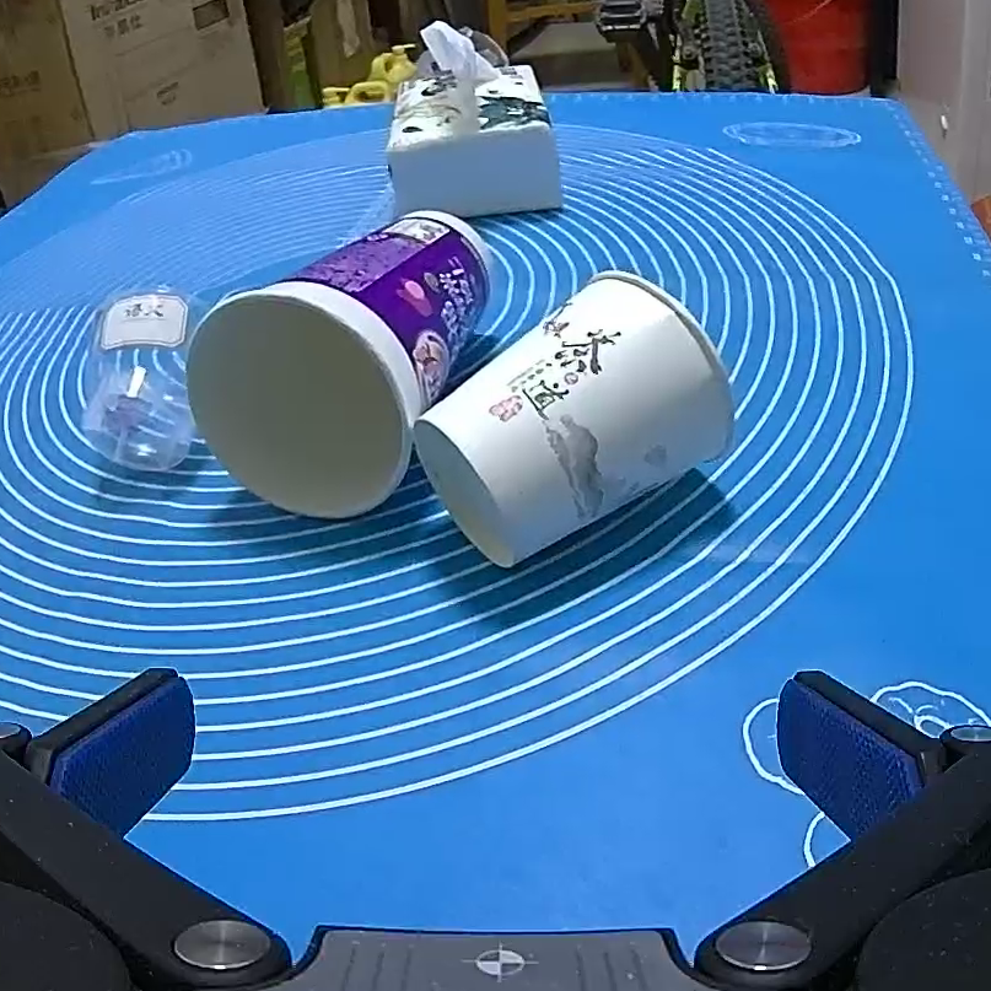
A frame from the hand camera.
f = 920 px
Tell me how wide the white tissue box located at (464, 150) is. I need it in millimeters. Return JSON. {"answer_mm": 87}
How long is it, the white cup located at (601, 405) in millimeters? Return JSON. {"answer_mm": 91}
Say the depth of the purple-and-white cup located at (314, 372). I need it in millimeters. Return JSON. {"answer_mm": 274}
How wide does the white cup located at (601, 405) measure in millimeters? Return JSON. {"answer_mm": 56}
